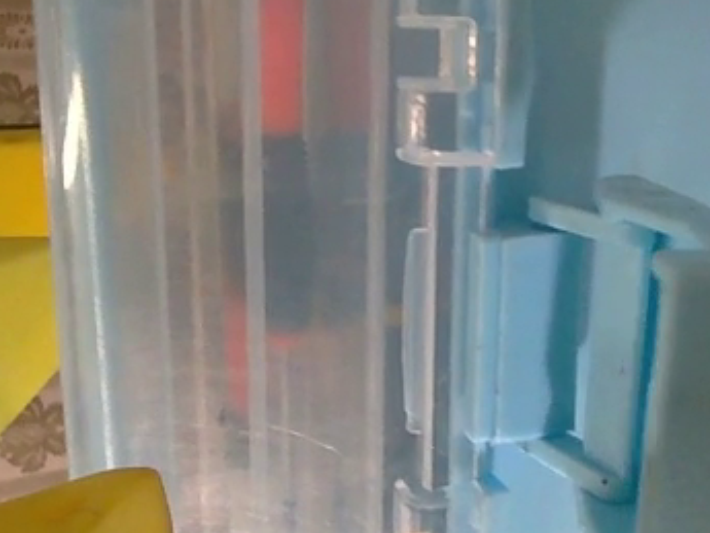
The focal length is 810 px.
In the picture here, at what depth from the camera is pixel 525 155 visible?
0.357 ft

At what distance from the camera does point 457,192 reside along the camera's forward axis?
0.343ft

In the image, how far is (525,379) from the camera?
0.348 feet

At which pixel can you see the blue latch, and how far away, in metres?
(684, 383), 0.072 metres

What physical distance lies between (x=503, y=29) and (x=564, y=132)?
1.8 cm

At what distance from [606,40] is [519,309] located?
0.042 m

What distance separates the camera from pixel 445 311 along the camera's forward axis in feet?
0.349

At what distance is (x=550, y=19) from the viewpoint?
0.354 ft

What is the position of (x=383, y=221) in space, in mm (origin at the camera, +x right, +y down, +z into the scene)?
(4, -6, 106)

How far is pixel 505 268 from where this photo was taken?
102 mm

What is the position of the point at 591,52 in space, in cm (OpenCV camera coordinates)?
(3.4, -3.1, 11.1)

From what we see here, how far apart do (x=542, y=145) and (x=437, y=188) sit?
0.058 ft

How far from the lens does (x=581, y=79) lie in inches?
4.37

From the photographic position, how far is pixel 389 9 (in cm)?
10.2

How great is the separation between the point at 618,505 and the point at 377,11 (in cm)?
6.6
